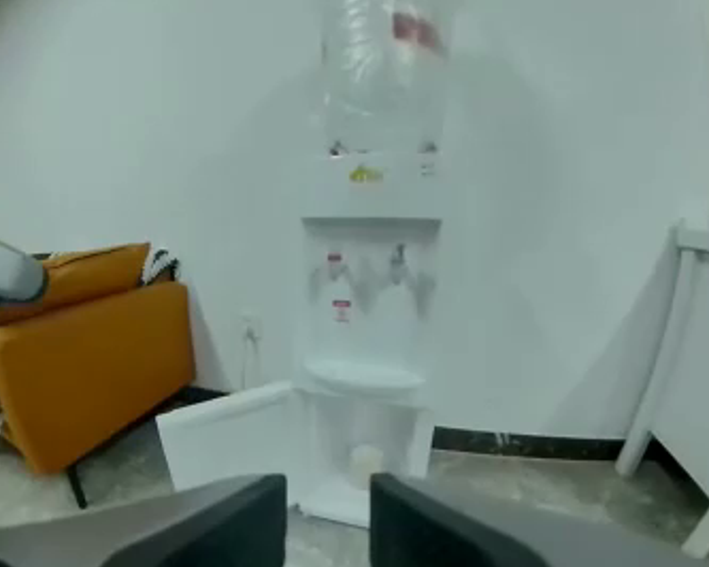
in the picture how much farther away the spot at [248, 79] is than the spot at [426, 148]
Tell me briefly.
That's about 30 centimetres.
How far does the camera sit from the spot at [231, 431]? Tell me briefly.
I'd say 58 centimetres.
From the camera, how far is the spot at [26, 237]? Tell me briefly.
About 129 centimetres from the camera.
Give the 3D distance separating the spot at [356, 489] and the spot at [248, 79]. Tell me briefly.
Around 126 centimetres.
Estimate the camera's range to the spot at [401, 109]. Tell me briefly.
58 centimetres or so.
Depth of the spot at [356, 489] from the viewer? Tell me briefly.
Estimated at 75 centimetres.
